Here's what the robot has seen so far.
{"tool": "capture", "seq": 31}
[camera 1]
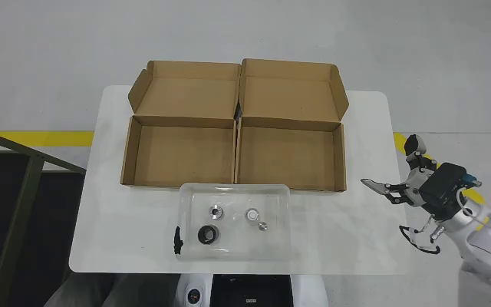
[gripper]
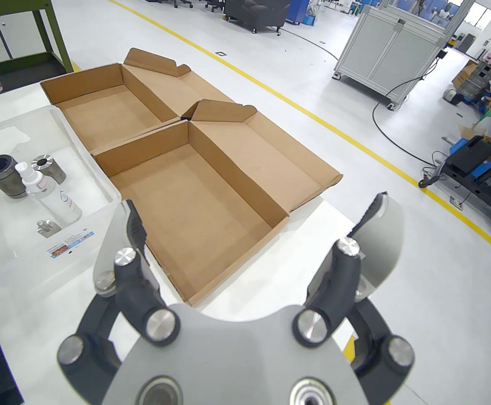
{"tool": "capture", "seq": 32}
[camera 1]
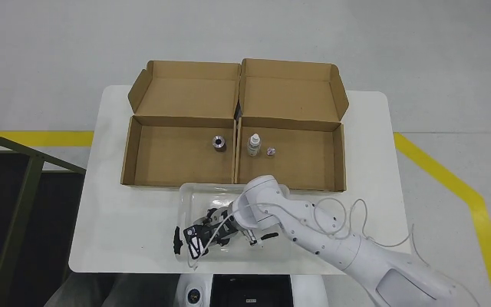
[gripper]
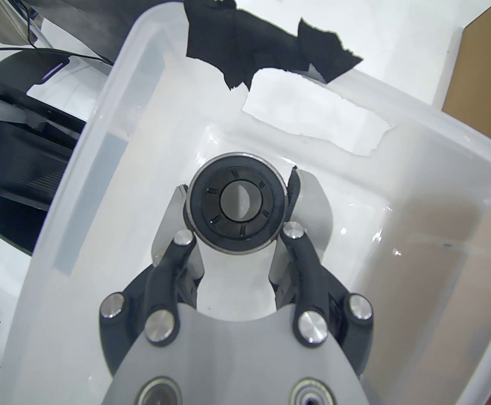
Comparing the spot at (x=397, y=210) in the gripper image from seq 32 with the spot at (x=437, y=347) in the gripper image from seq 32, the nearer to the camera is the spot at (x=437, y=347) in the gripper image from seq 32.
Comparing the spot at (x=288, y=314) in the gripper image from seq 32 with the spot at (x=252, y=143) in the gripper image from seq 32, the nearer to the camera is the spot at (x=288, y=314) in the gripper image from seq 32.
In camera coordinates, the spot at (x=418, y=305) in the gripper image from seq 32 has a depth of 116 millimetres.
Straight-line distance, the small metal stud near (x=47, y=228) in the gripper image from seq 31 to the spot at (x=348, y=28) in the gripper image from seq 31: 7641 millimetres.
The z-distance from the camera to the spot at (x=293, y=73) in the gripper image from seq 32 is 76 millimetres.
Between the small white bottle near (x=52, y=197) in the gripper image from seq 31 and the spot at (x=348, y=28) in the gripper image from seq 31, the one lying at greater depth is the spot at (x=348, y=28) in the gripper image from seq 31.
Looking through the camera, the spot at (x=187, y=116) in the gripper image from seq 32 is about 165 millimetres away.
